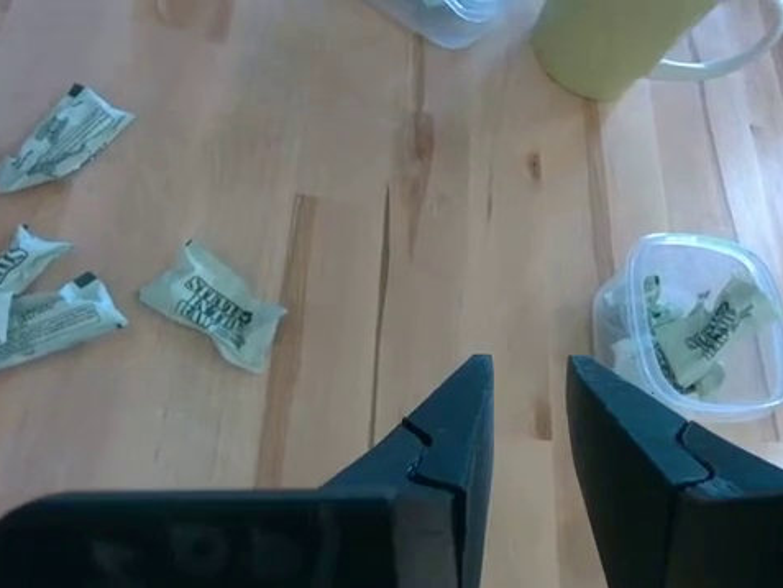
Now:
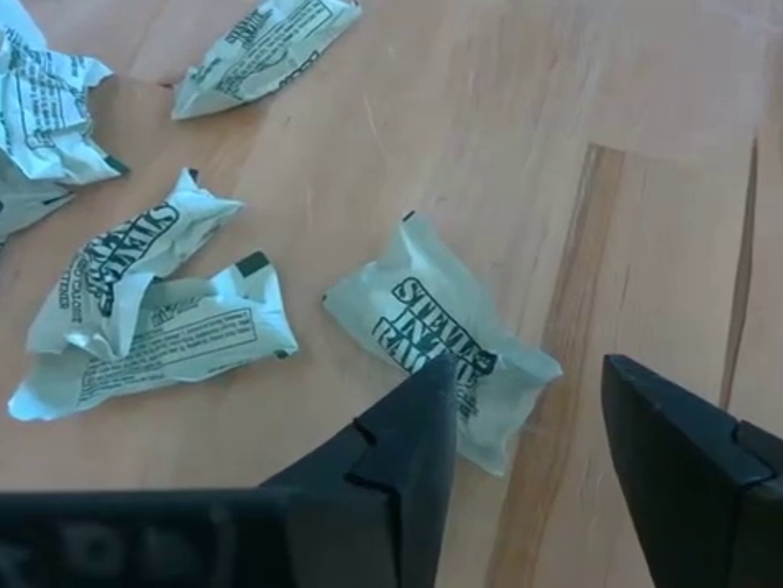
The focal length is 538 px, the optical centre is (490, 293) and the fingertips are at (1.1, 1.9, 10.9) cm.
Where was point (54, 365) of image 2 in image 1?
out of view
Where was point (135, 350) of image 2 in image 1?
[10, 339]
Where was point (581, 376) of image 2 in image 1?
[301, 317]
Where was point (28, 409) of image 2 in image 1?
out of view
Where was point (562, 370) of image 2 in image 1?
[290, 315]
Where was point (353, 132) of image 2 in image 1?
[141, 194]
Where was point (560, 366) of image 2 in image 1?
[287, 311]
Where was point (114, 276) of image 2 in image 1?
out of view
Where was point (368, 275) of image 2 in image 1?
[167, 278]
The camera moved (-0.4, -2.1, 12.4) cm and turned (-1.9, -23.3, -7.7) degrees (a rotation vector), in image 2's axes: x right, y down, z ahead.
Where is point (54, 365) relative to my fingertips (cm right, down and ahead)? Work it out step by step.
Same point in image 1: out of view, so can't triangulate
Depth ≈ 11.6 cm
Right of the camera ≈ -9.6 cm
Down from the camera ≈ 1.6 cm
Offset = (right, down, depth) − fingertips = (-9.6, 1.6, 11.6) − (1.1, 1.9, 10.9) = (-10.7, -0.3, 0.7) cm
Between the fingers? no
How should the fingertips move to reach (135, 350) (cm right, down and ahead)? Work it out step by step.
Same point in image 1: (10, 339)
Lens distortion: small
Corrected for the turn = (10, 339) rotated by (1.9, 23.3, 7.7) degrees = (310, 275)
Shift in x = 310 − 135 = 175 px
Pixels from centre = 310 − 490 = -180 px
Depth = (focal length × move right − pixels from centre × move ahead) / shift = (538 × (-0.4) − (-180) × 12.4) / 175 = (-215.2 − (-2232)) / 175 = 2016.8 / 175 = 11.5 cm
Right of the camera = (x − centre x) × depth / focal length = (135 − 490) × 11.5 / 538 = -7.6 cm
Down from the camera = (y − centre y) × depth / focal length = (350 − 293) × 11.5 / 538 = 1.2 cm
Offset = (right, down, depth) − fingertips = (-7.6, 1.2, 11.5) − (1.1, 1.9, 10.9) = (-8.7, -0.7, 0.6) cm
Between the fingers? no
